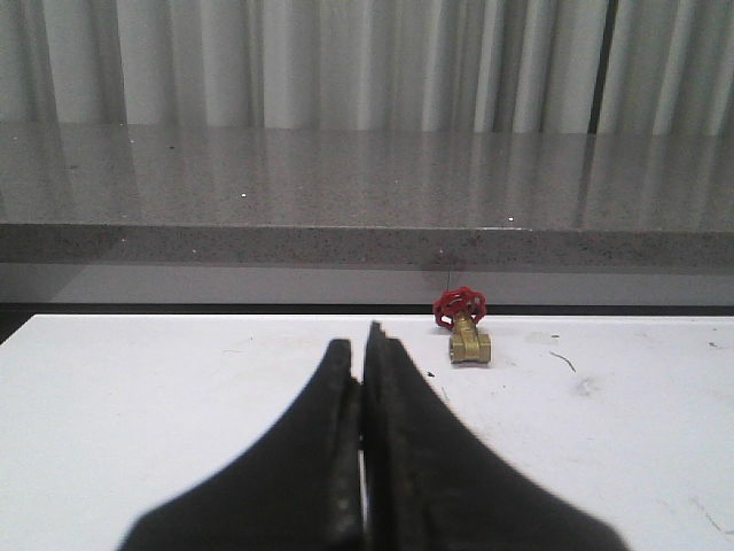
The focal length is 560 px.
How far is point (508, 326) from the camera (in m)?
0.56
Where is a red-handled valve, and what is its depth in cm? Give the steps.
Location: (467, 301)
Opposite edges: (433, 312), (484, 302)
Size in pixels = sqrt((484 - 433)^2 + (312 - 302)^2) = 52 px
Physical size ≈ 4.9 cm
Distance = focal length * physical size / size in pixels = 560 * 4.9 / 52 = 52.8 cm
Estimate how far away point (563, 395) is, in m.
0.46
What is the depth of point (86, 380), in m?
0.46
